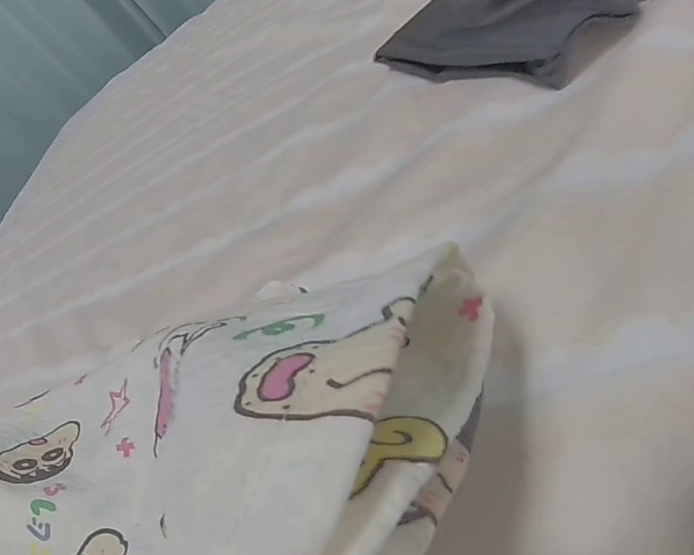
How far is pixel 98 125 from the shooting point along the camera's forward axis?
0.85 metres

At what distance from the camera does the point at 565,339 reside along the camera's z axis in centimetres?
15.9

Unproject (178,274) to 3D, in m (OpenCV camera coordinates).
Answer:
(-0.116, -0.004, 0.308)

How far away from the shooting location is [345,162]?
29.0 centimetres

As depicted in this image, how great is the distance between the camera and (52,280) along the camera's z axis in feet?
1.43

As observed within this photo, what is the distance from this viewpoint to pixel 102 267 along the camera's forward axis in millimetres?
385

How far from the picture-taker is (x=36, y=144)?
1.51 meters

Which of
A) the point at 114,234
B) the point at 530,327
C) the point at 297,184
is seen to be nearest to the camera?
the point at 530,327

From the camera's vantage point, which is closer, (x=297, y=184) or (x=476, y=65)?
(x=476, y=65)

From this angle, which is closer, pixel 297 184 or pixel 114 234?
pixel 297 184

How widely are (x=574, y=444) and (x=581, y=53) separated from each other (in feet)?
0.70

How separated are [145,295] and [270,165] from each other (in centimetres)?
13.3

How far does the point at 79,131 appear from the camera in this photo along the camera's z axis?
952 millimetres

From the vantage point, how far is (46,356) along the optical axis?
335mm

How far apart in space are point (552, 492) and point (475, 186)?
0.14 meters

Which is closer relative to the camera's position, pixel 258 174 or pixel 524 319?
pixel 524 319

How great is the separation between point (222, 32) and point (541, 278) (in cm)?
76.4

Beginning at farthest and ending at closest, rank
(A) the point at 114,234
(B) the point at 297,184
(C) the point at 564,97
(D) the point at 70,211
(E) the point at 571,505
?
(D) the point at 70,211 > (A) the point at 114,234 > (B) the point at 297,184 > (C) the point at 564,97 > (E) the point at 571,505

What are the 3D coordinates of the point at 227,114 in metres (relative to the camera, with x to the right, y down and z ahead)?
(-0.117, -0.171, 0.461)

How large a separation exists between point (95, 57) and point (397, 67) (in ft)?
4.70

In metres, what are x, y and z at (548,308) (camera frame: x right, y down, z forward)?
(0.073, 0.010, 0.168)

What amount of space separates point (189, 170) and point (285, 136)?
0.381ft

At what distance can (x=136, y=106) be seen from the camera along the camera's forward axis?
2.443 feet
